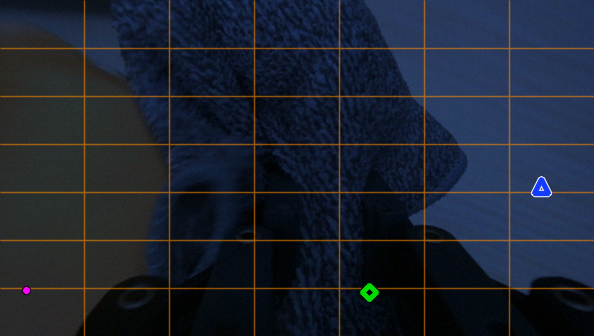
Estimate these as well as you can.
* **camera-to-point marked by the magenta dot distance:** 14.4 cm
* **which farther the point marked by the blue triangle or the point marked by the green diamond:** the point marked by the blue triangle
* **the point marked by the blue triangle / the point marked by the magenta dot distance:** 32.1 cm
